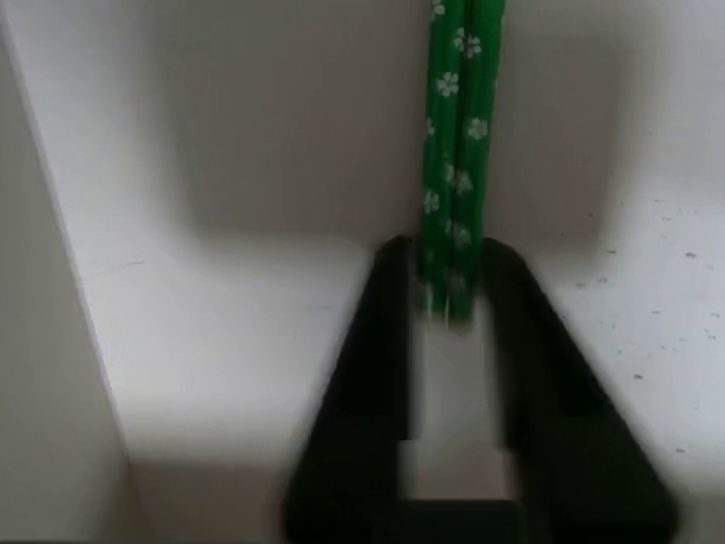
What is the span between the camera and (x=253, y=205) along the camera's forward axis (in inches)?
5.10

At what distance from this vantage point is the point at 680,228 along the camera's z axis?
11.9cm

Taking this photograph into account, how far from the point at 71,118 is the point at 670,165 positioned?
13.9 cm

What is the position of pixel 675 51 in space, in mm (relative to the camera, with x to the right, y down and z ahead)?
(66, -47, 102)

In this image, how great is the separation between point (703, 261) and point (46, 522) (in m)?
0.183

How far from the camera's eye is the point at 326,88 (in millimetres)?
114

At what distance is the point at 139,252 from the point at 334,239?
0.170 ft

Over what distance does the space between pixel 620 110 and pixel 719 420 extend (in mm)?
102

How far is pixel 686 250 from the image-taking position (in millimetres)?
122

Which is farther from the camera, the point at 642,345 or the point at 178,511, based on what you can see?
the point at 178,511

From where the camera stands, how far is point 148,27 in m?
0.112

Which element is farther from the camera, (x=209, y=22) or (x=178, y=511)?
(x=178, y=511)

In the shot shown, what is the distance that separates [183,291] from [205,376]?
0.098 feet

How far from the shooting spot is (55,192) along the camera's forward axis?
5.25 inches

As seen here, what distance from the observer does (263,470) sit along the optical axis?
177mm

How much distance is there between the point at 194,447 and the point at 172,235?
7.7 cm

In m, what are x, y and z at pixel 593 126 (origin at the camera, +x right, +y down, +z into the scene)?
(0.052, -0.033, 0.111)

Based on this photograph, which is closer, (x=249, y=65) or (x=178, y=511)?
(x=249, y=65)

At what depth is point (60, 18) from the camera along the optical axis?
114mm

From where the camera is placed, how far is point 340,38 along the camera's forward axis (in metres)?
0.109

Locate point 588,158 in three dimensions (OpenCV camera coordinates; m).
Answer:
(0.053, -0.026, 0.115)
